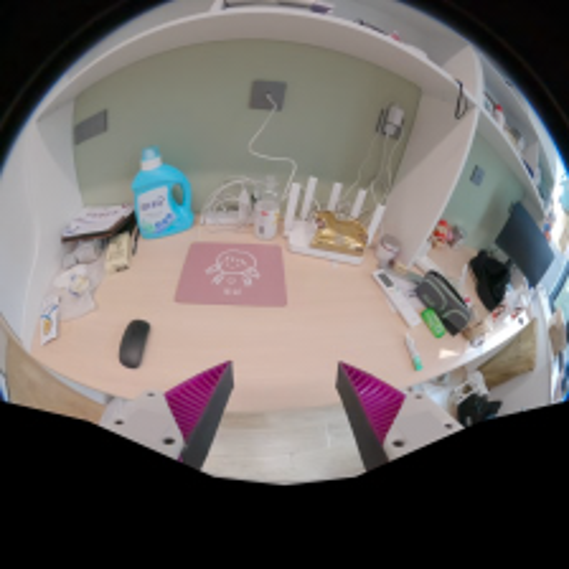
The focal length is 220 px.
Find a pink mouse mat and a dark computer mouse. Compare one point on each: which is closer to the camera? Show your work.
Pink mouse mat: pixel (232, 275), depth ≈ 53.4 cm
Dark computer mouse: pixel (135, 341), depth ≈ 35.5 cm
Comparison: 35.5 < 53.4
Closer: dark computer mouse
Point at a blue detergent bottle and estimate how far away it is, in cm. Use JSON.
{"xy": [163, 194], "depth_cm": 49.9}
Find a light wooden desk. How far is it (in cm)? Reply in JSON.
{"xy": [280, 344], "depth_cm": 43.8}
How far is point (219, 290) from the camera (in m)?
0.500
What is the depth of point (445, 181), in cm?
42.5
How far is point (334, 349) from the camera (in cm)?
44.6
